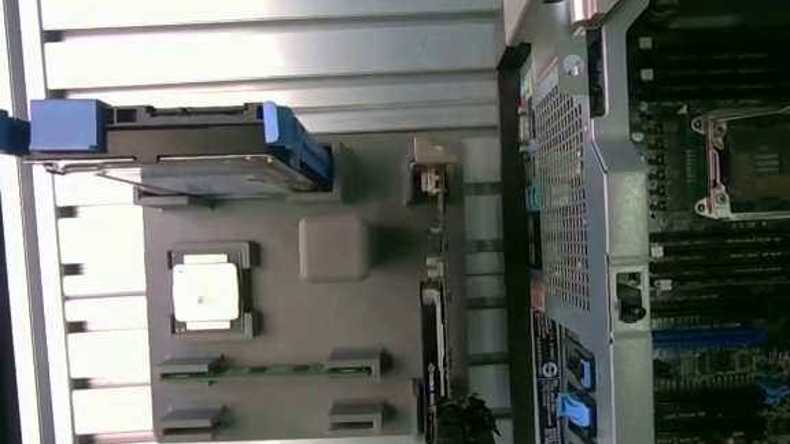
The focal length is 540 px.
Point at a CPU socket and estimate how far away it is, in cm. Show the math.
Pixel: (765, 155)
Opposite edges: (761, 108), (765, 218)
Span in pixels = sqrt((765 - 761)^2 + (218 - 108)^2) = 110 px
Physical span: about 7.3 cm
Depth = focal length * physical span / span in pixels = 540 * 7.3 / 110 = 35.8 cm
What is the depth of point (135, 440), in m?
0.378
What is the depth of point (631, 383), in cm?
21.2
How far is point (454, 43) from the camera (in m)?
0.373
